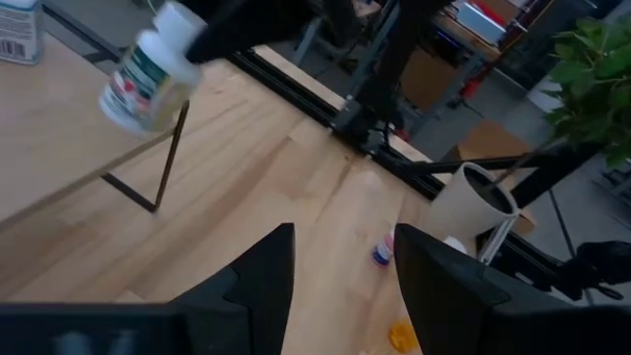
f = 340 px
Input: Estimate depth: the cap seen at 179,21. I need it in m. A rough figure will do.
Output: It's about 0.22m away.
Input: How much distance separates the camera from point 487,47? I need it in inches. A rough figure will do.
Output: 83in or so.
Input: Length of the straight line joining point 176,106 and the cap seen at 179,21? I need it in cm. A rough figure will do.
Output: I'd say 6cm.
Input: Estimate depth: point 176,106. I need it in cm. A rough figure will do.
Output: Somewhere near 26cm.
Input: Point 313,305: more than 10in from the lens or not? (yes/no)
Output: Yes
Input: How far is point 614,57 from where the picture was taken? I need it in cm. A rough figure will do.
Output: It's roughly 45cm from the lens.
